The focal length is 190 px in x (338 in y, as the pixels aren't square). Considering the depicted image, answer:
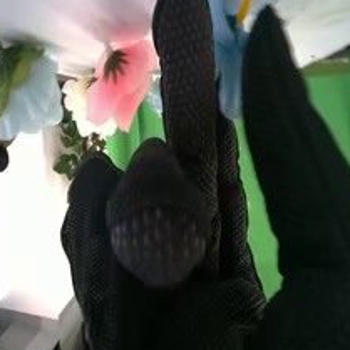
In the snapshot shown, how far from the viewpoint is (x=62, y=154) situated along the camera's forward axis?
276.7 cm

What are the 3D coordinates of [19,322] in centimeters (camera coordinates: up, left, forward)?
(-128.0, 240.5, 287.2)

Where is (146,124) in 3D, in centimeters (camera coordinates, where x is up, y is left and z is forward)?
(19.8, 20.0, 132.2)

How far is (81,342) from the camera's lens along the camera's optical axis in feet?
10.054

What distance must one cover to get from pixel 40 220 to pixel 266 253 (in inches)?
115.09

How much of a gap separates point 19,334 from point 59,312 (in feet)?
2.062

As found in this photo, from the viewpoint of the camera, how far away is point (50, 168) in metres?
2.673

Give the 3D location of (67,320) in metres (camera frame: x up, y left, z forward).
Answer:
(-1.262, 1.651, 2.875)

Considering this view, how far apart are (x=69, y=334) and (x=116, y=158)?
2432 mm

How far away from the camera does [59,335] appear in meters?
2.748

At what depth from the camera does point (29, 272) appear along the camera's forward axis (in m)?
2.773

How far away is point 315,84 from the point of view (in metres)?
1.011

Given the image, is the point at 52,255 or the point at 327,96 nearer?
the point at 327,96

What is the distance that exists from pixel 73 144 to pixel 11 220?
1.081 metres

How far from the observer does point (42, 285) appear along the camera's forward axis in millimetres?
2775

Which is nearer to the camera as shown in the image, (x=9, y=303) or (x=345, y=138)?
(x=345, y=138)

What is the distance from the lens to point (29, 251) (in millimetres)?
2742

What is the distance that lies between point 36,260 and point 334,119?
349.5 cm

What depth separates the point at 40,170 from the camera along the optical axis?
102.85 inches

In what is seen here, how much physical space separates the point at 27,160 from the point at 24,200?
1.123 feet
